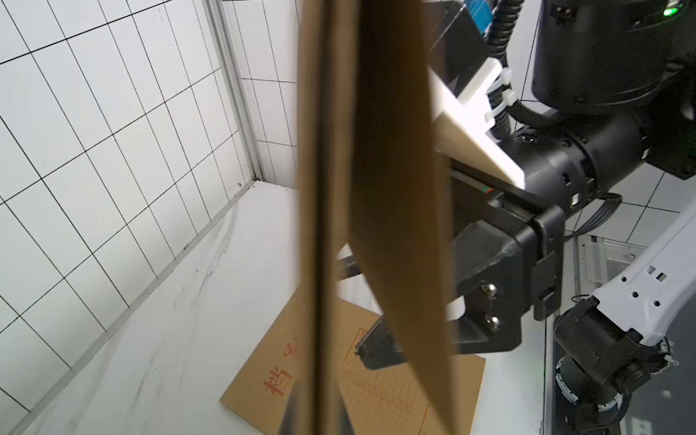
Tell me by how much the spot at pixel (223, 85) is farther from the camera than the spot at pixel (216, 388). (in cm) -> 25.1 cm
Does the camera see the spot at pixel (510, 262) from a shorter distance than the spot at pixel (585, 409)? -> yep
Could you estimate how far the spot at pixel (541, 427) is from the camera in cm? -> 51.9 cm
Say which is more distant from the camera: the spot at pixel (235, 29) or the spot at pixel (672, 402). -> the spot at pixel (235, 29)
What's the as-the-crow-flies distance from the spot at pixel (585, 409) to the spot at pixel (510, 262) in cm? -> 46.6 cm
